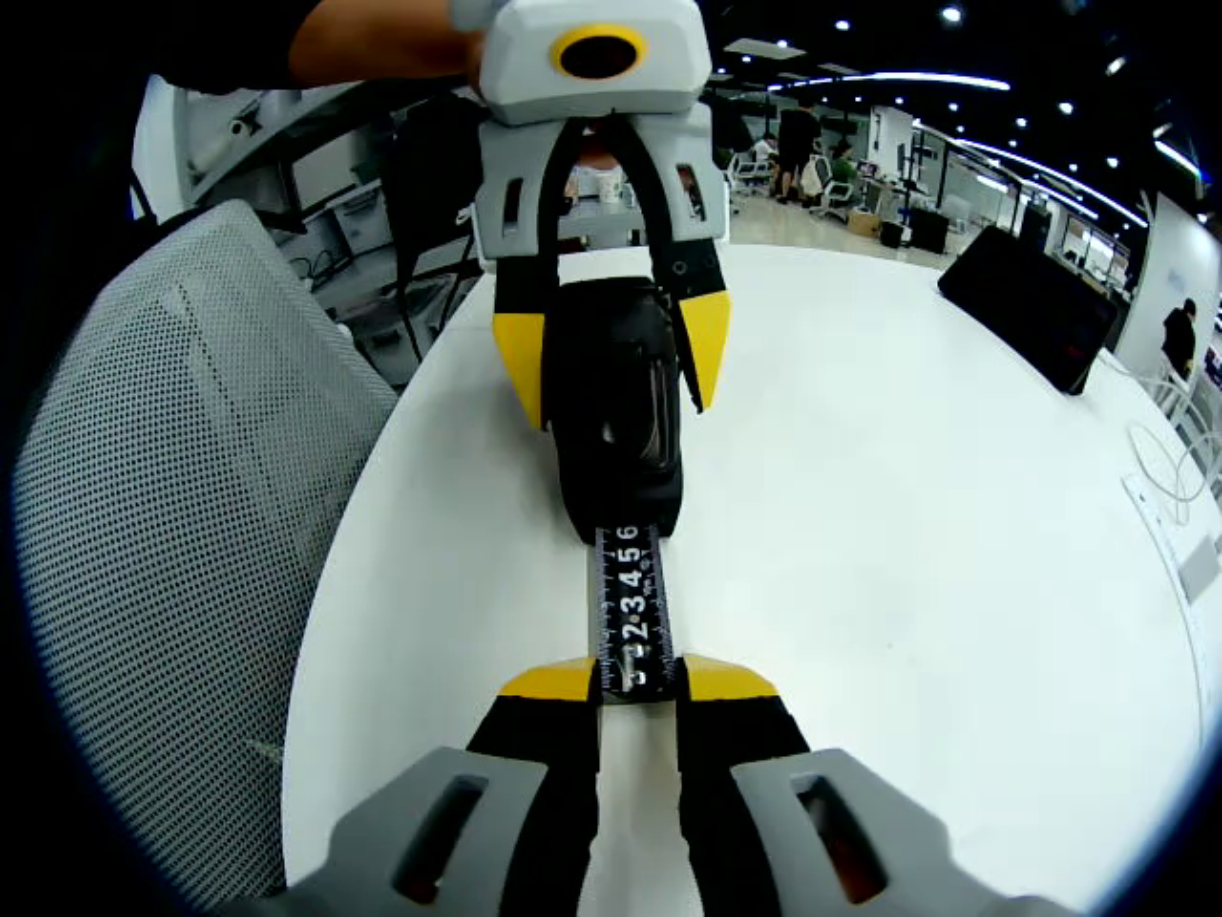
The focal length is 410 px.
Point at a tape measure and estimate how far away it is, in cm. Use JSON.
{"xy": [634, 648], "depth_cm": 11.9}
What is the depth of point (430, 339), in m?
1.157
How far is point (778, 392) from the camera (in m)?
0.223
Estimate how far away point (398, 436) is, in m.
0.220
